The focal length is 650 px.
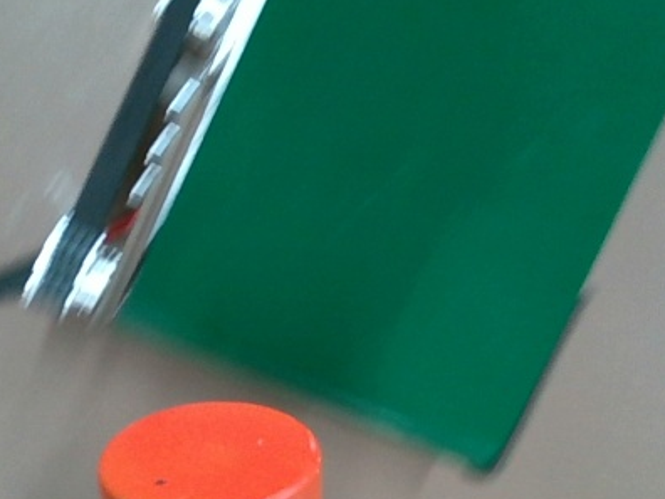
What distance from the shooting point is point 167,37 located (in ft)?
0.719

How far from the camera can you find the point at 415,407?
0.230 m

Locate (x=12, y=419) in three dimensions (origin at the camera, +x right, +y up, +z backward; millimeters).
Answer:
(-130, -69, -248)

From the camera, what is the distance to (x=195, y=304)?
204 millimetres

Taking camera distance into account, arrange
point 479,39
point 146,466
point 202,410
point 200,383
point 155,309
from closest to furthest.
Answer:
point 146,466 < point 202,410 < point 155,309 < point 479,39 < point 200,383

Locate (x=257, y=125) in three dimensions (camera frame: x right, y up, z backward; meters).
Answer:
(-0.024, 0.038, -0.205)

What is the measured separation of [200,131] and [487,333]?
0.121 metres

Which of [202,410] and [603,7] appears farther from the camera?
[603,7]

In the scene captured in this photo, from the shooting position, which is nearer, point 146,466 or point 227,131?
point 146,466

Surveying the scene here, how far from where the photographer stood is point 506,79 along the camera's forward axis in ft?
0.757

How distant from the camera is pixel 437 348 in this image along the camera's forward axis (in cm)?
23.1

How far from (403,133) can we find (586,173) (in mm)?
70

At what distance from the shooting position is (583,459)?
0.341 metres

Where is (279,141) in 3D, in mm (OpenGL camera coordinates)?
(-17, 33, -208)

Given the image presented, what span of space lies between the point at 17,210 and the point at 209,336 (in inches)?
3.98

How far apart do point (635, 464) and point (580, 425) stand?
0.144ft

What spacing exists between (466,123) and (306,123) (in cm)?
5.5

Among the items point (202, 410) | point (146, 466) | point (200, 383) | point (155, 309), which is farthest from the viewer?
point (200, 383)

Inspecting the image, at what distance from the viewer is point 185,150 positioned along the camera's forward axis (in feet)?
0.657

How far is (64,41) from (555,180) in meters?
0.188

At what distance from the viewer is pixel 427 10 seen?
0.221 meters

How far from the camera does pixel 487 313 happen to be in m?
0.235

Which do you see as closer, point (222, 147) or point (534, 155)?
point (222, 147)
